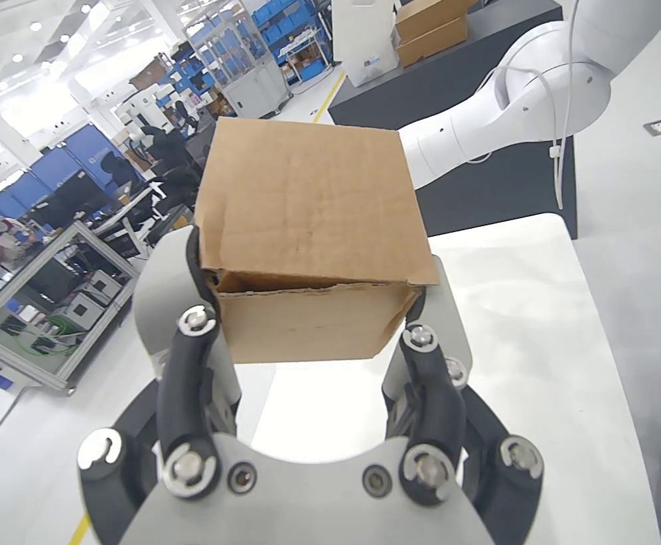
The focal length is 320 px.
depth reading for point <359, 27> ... 1.0 meters.
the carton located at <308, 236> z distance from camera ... 0.1 meters.
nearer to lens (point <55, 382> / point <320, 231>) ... Point <320, 231>.
